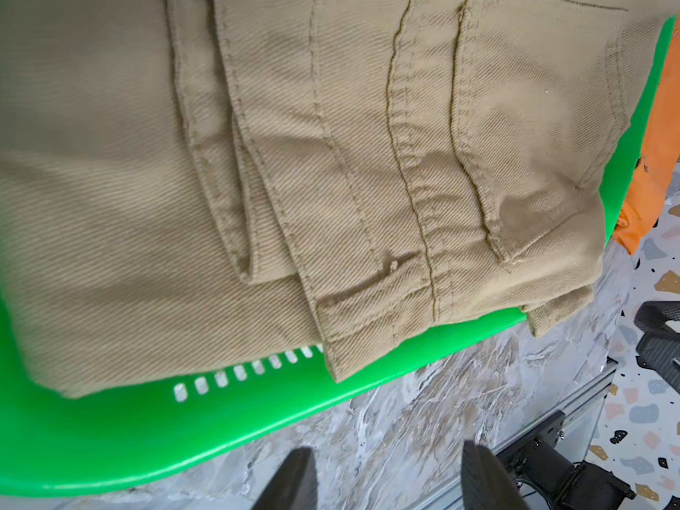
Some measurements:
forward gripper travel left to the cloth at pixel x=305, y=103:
8.5 centimeters.
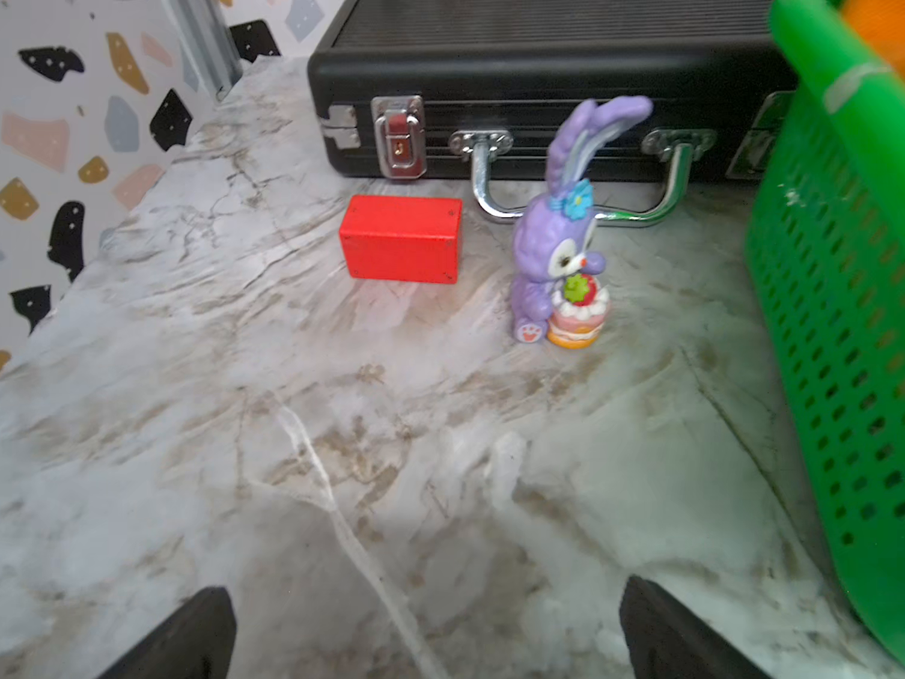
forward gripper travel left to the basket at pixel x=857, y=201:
6.1 centimeters.
